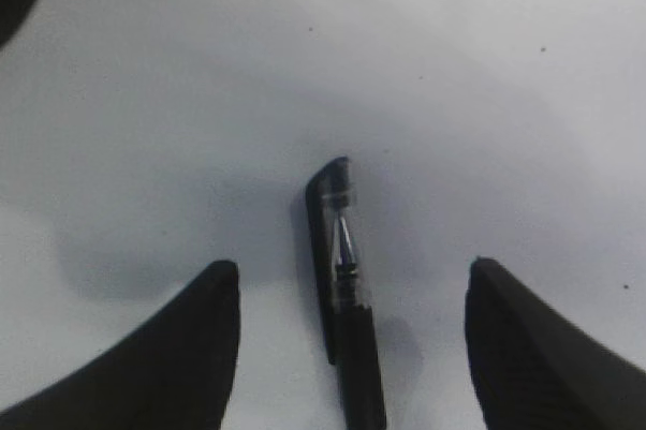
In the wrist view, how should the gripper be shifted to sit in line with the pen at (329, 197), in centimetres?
0.6cm to the left; 1.7cm up
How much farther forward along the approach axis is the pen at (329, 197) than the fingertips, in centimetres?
1.9cm
